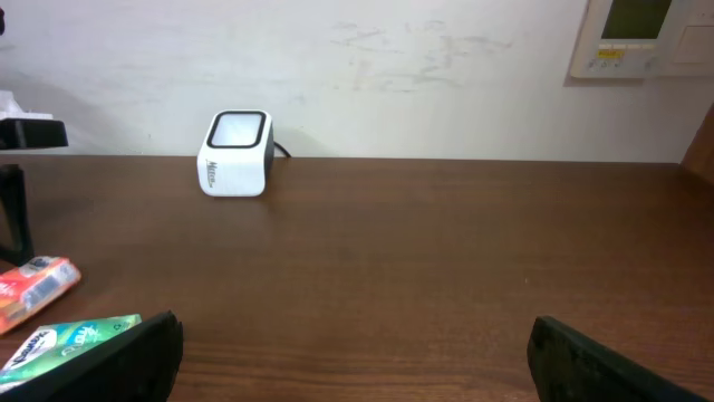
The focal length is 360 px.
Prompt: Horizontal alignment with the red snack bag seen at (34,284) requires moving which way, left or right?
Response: left

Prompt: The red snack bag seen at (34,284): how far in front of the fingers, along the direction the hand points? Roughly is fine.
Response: roughly 18 cm

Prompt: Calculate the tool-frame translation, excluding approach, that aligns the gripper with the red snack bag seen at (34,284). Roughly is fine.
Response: left: 28 cm, then down: 12 cm

